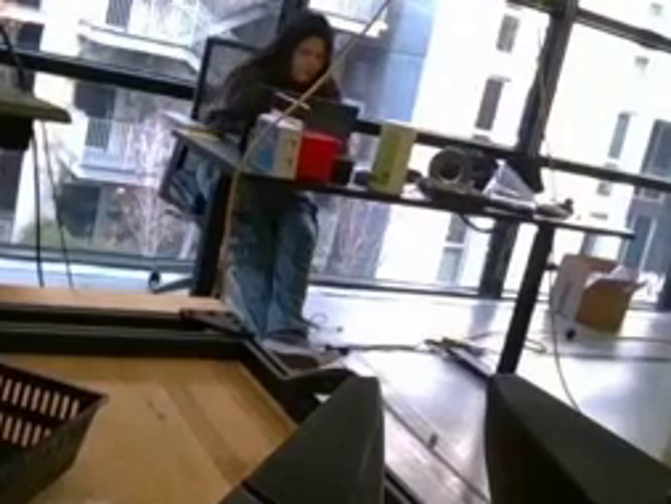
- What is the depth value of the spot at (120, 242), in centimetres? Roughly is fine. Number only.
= 356
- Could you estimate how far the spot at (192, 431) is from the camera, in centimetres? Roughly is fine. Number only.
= 65
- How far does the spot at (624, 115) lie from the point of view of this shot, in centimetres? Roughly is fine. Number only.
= 452
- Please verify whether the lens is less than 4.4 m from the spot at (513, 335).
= yes
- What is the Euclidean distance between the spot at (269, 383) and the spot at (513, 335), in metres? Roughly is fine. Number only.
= 2.78
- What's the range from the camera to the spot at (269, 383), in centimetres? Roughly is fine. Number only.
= 76
